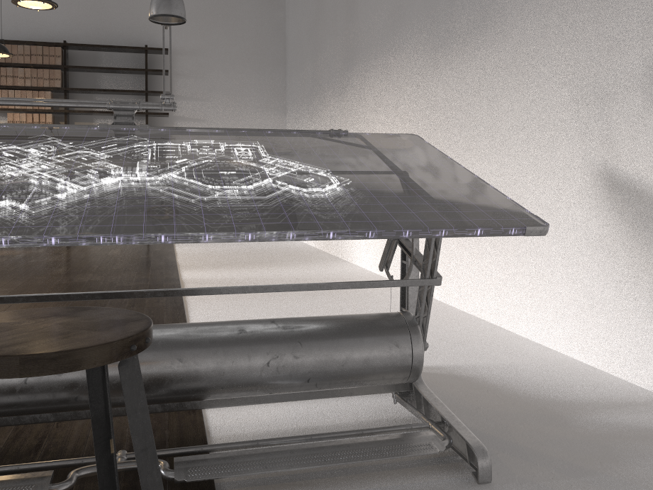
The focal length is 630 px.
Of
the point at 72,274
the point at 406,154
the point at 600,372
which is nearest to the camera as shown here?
the point at 406,154

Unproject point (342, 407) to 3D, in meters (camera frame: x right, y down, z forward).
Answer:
(0.05, 0.53, 2.09)

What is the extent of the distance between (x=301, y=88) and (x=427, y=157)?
5.81 meters

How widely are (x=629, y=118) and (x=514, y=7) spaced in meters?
1.00

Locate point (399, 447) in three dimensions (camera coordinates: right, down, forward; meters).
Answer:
(0.18, 0.50, 1.58)

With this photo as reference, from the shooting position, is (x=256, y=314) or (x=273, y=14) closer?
(x=256, y=314)

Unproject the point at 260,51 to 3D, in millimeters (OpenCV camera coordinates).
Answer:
(-902, -2646, 8440)

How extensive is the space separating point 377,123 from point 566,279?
2589 mm

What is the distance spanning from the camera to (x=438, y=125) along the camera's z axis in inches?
152

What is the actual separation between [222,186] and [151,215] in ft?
0.88

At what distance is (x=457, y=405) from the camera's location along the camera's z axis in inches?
83.0

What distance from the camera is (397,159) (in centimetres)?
199

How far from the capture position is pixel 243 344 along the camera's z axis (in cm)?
161

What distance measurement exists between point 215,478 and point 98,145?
3.35ft

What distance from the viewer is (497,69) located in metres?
3.16

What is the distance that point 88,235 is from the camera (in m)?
1.28

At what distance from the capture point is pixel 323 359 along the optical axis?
1.64 meters

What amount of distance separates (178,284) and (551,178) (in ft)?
9.04

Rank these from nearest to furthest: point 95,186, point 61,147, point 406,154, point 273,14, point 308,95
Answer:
point 95,186
point 61,147
point 406,154
point 308,95
point 273,14

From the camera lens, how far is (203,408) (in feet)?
6.04

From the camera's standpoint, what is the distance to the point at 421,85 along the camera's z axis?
409 cm

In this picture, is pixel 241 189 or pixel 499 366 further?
pixel 499 366
